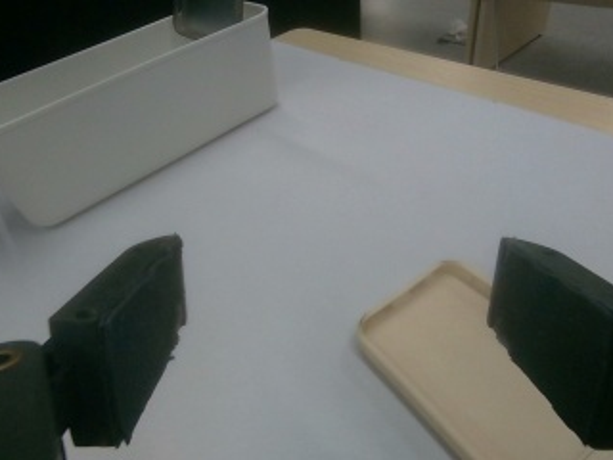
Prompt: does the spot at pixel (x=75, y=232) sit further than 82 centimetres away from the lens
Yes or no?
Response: no

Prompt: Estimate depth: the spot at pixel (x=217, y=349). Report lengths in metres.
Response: 0.24 metres

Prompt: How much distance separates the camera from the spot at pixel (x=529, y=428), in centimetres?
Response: 19 centimetres

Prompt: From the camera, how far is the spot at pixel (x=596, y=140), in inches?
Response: 13 inches

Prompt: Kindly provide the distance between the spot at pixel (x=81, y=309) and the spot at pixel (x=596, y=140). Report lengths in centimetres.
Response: 38 centimetres

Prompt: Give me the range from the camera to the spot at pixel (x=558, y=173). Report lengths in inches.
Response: 12 inches

